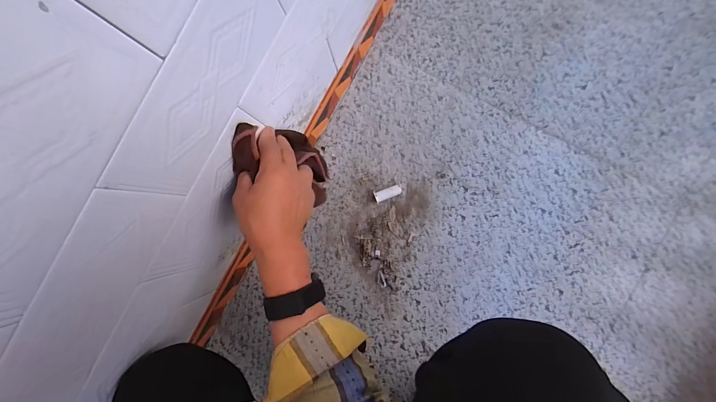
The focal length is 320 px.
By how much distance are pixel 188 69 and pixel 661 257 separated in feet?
2.27

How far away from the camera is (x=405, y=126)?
572 millimetres

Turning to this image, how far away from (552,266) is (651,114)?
29.5 cm

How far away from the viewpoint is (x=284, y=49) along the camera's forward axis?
0.34 metres

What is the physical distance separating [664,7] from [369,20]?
0.49m

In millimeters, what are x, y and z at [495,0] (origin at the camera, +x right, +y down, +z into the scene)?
(240, -350, 558)

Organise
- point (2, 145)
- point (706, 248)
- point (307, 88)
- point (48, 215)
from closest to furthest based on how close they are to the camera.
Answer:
point (2, 145) < point (48, 215) < point (307, 88) < point (706, 248)

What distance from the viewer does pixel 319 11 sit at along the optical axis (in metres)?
0.37

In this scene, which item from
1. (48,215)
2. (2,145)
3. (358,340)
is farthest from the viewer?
(358,340)

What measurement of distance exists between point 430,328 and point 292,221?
1.159 ft

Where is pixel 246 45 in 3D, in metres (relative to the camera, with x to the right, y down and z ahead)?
(-0.100, -0.139, 0.285)

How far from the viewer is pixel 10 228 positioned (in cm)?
18.3

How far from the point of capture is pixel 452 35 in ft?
1.86

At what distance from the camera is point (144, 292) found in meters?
0.34

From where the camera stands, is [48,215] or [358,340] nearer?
[48,215]

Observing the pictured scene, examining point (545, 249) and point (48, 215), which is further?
point (545, 249)

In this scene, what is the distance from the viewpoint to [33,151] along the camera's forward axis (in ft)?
0.56

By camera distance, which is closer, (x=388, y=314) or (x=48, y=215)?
(x=48, y=215)

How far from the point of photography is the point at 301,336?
292 mm

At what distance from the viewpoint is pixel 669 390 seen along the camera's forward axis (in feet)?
1.66

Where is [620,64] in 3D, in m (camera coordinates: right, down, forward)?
(0.438, -0.228, 0.533)

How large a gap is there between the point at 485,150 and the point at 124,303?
545 millimetres

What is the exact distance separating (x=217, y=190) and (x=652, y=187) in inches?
25.77
